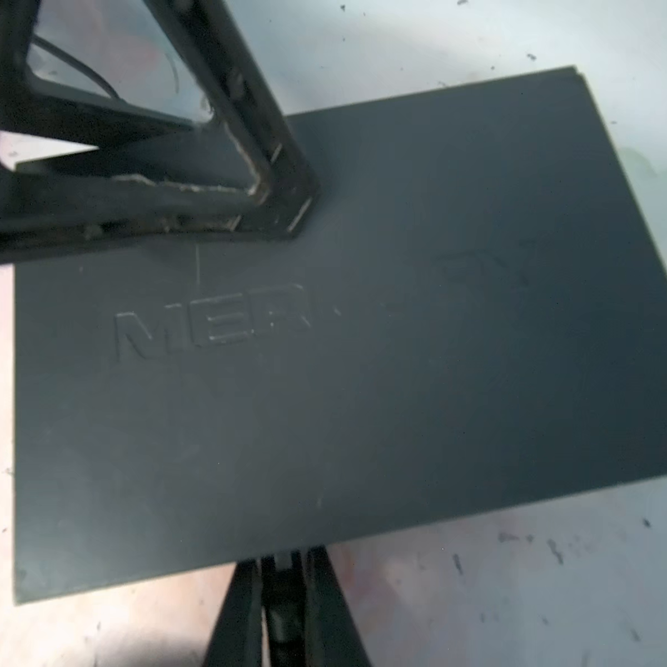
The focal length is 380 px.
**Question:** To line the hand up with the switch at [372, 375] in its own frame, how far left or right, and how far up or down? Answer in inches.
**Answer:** right: 0.9 and up: 1.6

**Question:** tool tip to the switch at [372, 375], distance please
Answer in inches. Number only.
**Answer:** 2.0

